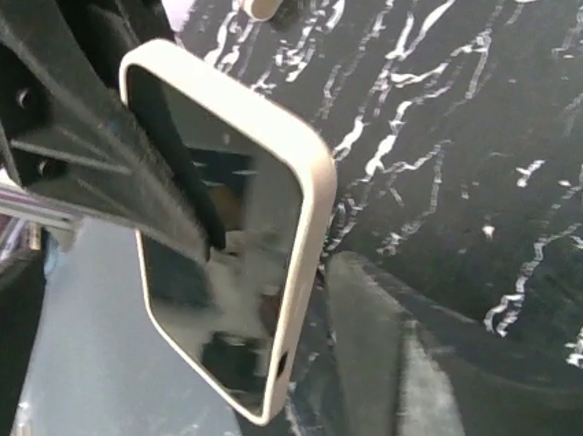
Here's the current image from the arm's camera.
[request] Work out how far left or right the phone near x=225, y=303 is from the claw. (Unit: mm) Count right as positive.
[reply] +11
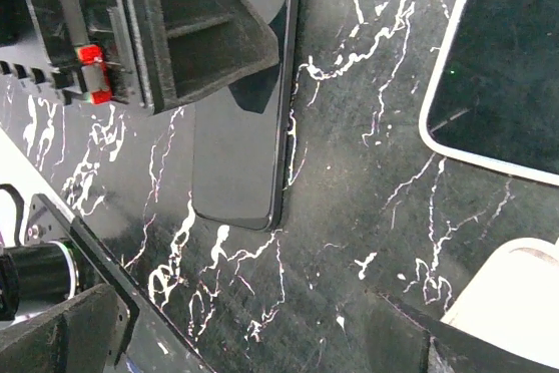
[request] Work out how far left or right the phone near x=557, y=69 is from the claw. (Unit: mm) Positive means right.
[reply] +116
